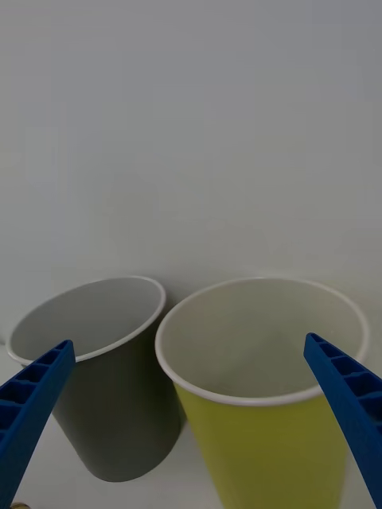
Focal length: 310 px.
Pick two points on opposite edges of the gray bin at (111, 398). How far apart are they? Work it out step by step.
Real span ≈ 28.6 cm
Edges: (66, 291), (172, 447)
Span in the image = √((172 − 66)² + (447 − 291)²) = 189 px
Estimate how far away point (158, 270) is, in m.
0.498
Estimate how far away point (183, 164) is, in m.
0.420
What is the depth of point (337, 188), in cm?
34.1
